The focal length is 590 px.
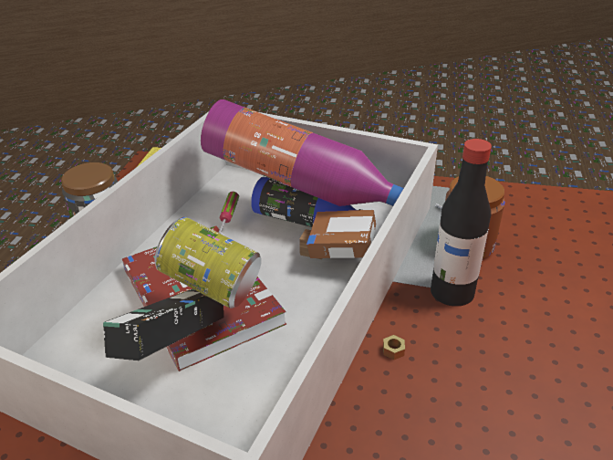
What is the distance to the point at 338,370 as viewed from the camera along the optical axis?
0.686 m

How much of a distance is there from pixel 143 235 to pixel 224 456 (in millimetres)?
503

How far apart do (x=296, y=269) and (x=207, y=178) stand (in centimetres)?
29.8

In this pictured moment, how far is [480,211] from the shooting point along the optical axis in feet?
2.386

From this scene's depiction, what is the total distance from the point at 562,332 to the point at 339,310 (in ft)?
1.061

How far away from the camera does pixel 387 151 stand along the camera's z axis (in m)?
0.959

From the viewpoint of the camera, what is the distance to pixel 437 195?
1029mm

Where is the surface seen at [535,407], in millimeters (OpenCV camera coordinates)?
(260, 201, 682)

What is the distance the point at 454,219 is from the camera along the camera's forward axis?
0.736 meters

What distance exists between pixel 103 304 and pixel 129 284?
5.0cm

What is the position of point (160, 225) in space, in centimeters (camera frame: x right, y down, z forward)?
(-24.1, -0.7, 96.7)

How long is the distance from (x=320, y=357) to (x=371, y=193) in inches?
12.71

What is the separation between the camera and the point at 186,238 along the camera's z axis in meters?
0.686

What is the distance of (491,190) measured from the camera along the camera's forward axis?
84.7 cm

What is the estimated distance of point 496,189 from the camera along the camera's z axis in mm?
848

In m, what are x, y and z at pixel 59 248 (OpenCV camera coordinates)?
(-0.324, 0.025, 0.767)

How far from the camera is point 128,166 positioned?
113.2cm
